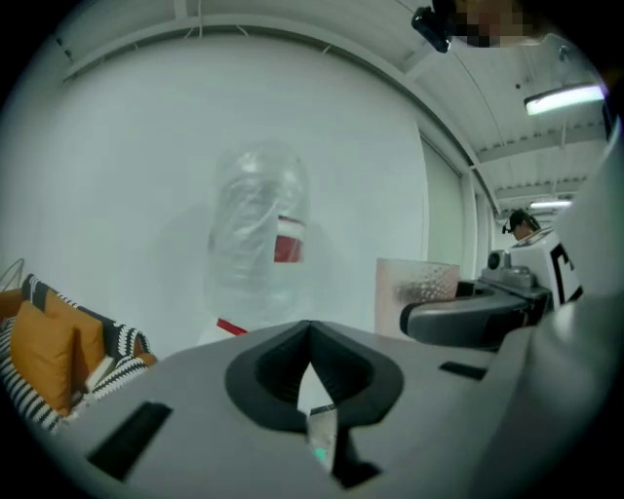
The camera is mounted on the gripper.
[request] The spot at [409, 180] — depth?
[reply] 0.840 metres
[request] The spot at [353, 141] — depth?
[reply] 0.670 metres
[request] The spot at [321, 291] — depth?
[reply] 0.623 metres
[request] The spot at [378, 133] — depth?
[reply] 0.742 metres
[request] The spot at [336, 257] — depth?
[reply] 0.646 metres
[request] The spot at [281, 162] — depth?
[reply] 0.307 metres
